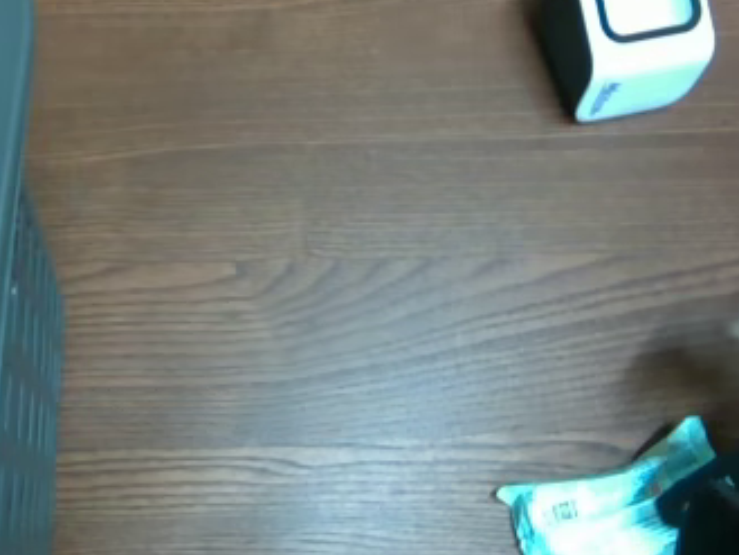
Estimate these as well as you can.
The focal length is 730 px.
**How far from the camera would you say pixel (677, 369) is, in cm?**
51.6 cm.

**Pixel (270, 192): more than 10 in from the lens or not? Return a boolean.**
True

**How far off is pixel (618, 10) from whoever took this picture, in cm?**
51.8 cm.

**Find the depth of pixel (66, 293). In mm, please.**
460 mm.

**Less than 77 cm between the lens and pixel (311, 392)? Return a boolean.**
True

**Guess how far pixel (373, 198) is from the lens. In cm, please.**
52.1 cm.

